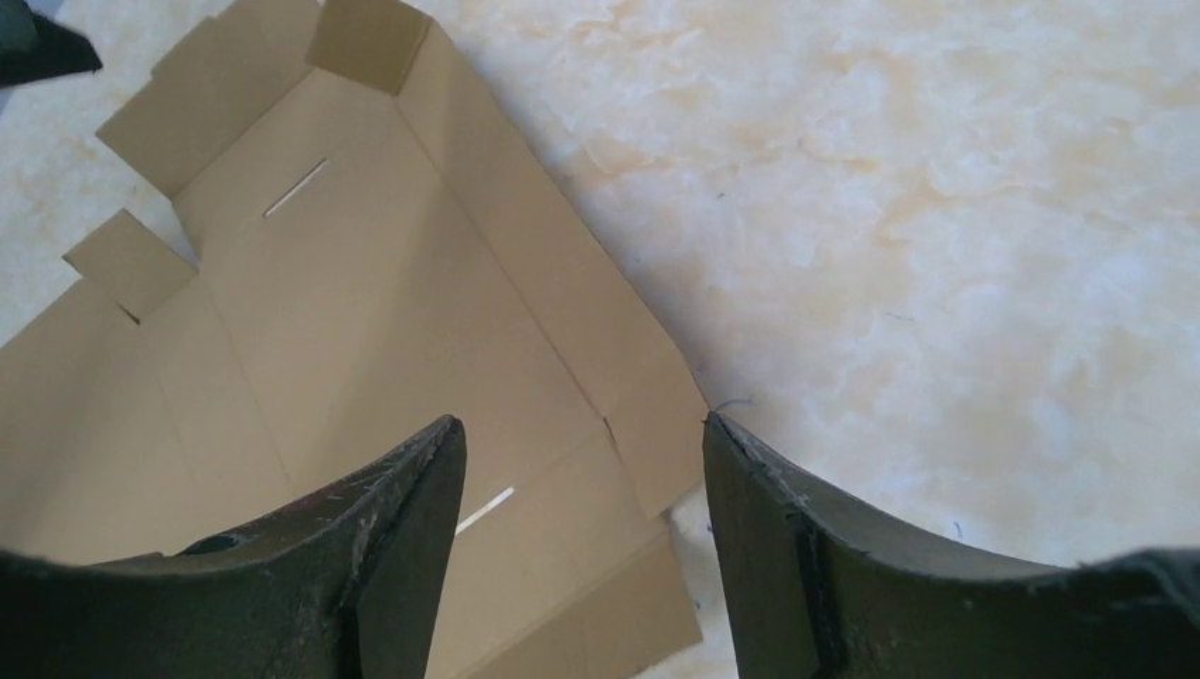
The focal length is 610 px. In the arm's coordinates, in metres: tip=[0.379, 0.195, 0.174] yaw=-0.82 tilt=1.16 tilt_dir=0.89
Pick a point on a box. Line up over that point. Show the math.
Box: at (406, 293)
Spot straight below the gripper: (686, 470)
Error right in the image ≈ -0.163 m
Error up in the image ≈ 0.107 m
Image right, in the arm's axes = (cos(yaw), sin(yaw)) = (cos(-0.82), sin(-0.82)) = (0.682, -0.731)
Image up, in the arm's axes = (-sin(yaw), cos(yaw)) = (0.731, 0.682)
Move = error right × image right + error up × image up = -0.163 × (0.682, -0.731) + 0.107 × (0.731, 0.682) = (-0.033, 0.192) m
Target = tip + move = (0.379, 0.195) + (-0.033, 0.192) = (0.346, 0.387) m
Distance to move = √((-0.033)² + 0.192²) = 0.195 m
Lined up before the move (within 0.02 m)? 0.195 ≥ 0.02, so no
